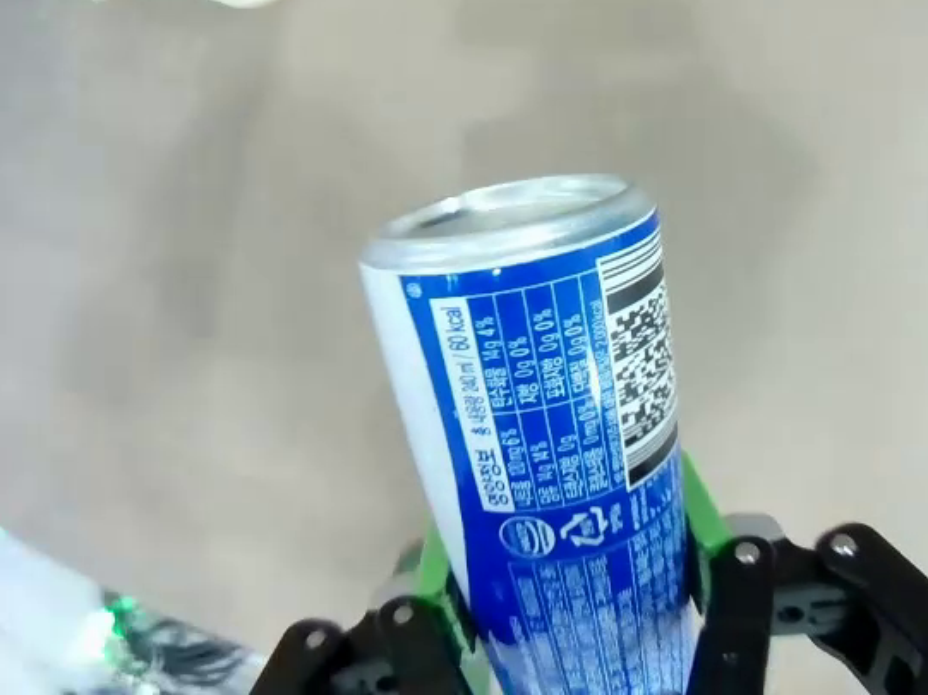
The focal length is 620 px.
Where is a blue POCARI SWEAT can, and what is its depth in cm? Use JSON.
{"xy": [518, 292], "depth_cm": 8.3}
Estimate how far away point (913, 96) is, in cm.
18.7
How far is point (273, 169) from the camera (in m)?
0.206
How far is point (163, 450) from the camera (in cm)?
25.8
